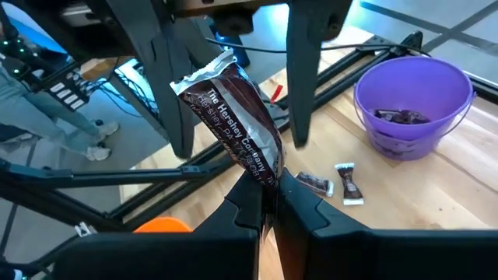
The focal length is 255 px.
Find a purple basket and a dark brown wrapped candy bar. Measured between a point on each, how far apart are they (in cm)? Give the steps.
Purple basket: pixel (412, 105), depth ≈ 46.3 cm
Dark brown wrapped candy bar: pixel (233, 117), depth ≈ 8.2 cm
Offset across the image ≈ 31.4 cm
Depth offset = 46.3 − 8.2 = 38.1 cm
Total distance = √(offset across the image² + depth offset²) = √(31.4² + 38.1²) = 49.4 cm
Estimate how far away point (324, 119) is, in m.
0.541
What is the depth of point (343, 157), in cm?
47.1
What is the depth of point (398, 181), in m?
0.409
